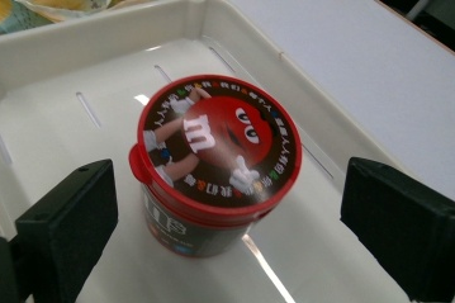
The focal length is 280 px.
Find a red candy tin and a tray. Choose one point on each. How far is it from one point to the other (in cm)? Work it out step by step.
Red candy tin: pixel (217, 151), depth ≈ 10.0 cm
Tray: pixel (47, 88), depth ≈ 19.0 cm
Difference in the image plane ≈ 12.2 cm
Depth difference = 19.0 - 10.0 = 9.0 cm
Distance = √(difference in the image plane² + depth difference²) = √(12.2² + 9.0²) = 15.2 cm
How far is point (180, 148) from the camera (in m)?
0.10
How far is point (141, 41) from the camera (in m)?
0.22
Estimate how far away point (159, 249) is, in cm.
15.3
